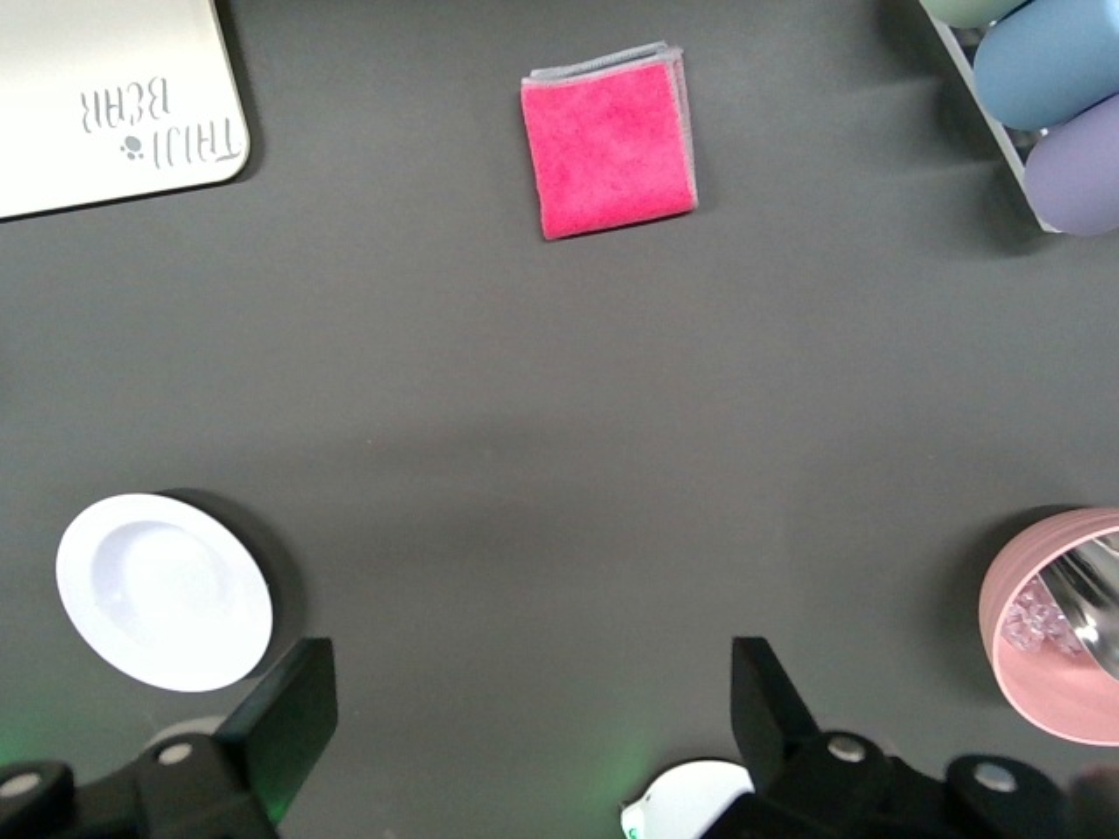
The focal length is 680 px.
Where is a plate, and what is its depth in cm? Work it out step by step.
Position in the image: (161, 589)
Edge pixels: (84, 512), (246, 674)
Span in pixels = √((246 − 84)² + (674 − 512)²) = 229 px
Real span ≈ 22.0 cm
Depth = focal length × real span ÷ span in pixels = 680 × 22.0 ÷ 229 = 65.3 cm
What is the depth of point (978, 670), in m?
0.612
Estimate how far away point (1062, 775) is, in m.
0.631
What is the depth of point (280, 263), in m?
0.575
